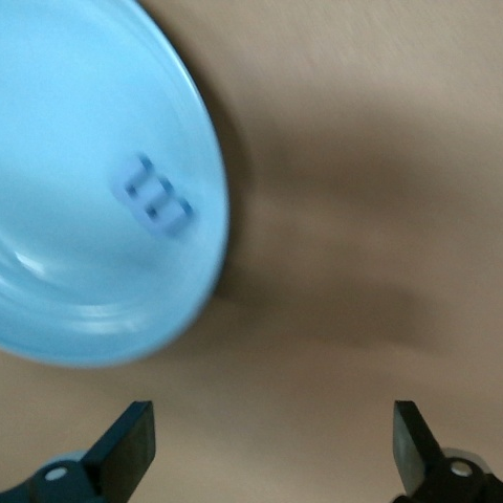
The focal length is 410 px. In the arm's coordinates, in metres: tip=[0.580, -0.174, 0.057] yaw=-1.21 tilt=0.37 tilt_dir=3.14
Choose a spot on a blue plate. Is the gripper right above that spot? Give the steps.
Blue plate: at (25, 314)
Spot straight below the gripper: (296, 322)
Gap right in the image ≈ -0.151 m
Gap up in the image ≈ 0.005 m
Image right, in the arm's axes = (cos(yaw), sin(yaw)) = (cos(-1.21), sin(-1.21)) = (0.353, -0.936)
Image up, in the arm's axes = (-sin(yaw), cos(yaw)) = (0.936, 0.353)
Move = gap right · image right + gap up · image up = -0.151 · (0.353, -0.936) + 0.005 · (0.936, 0.353) = (-0.049, 0.143) m
Goal = tip + move = (0.580, -0.174) + (-0.049, 0.143) = (0.531, -0.031) m
Distance to move = √((-0.049)² + 0.143²) = 0.151 m
Lined up (within 0.02 m)? 0.151 ≥ 0.02, so no
